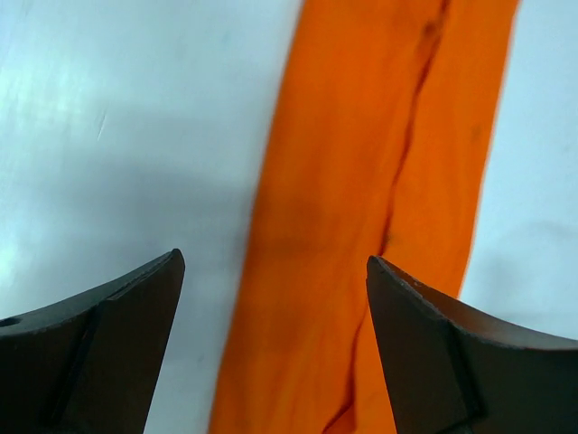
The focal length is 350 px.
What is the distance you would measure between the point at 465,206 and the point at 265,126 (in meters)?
0.213

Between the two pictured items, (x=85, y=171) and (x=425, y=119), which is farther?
(x=425, y=119)

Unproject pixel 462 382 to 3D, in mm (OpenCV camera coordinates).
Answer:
(33, 31, 67)

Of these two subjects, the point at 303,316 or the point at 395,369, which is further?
the point at 303,316

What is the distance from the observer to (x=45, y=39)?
0.161m

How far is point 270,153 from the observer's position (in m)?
0.223

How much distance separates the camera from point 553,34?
365 millimetres

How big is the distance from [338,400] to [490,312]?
0.220m

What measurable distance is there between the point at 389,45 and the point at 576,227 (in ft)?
1.325

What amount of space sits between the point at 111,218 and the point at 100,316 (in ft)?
0.377

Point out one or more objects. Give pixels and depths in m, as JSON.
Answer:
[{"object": "orange t-shirt", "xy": [361, 227], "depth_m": 0.259}]

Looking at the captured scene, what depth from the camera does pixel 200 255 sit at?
8.46 inches

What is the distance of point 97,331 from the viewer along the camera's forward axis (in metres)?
0.084

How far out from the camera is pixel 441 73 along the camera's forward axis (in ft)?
0.909

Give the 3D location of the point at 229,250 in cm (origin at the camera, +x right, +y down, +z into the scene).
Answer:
(-3.6, 2.0, 22.4)

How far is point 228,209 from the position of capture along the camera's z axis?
0.719 feet

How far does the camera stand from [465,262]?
0.341m

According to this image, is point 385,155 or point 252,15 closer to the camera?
point 252,15
